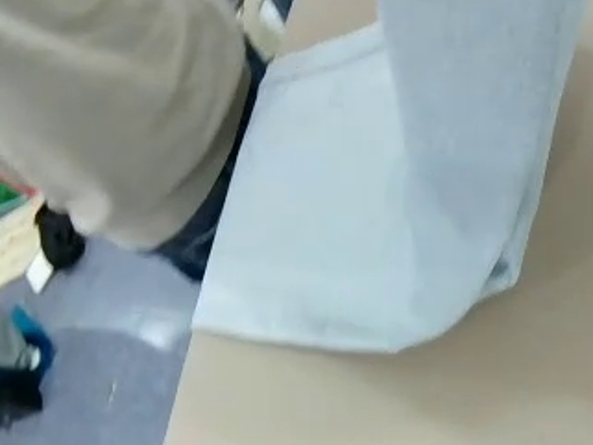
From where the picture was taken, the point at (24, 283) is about 224.6 centimeters away.
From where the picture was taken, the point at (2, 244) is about 243.5 centimeters away.
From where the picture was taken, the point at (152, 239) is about 71.2 centimeters away.
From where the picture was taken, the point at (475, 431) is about 42.9 centimeters away.
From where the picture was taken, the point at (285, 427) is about 50.4 centimeters away.
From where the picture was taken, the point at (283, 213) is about 58.8 centimeters away.
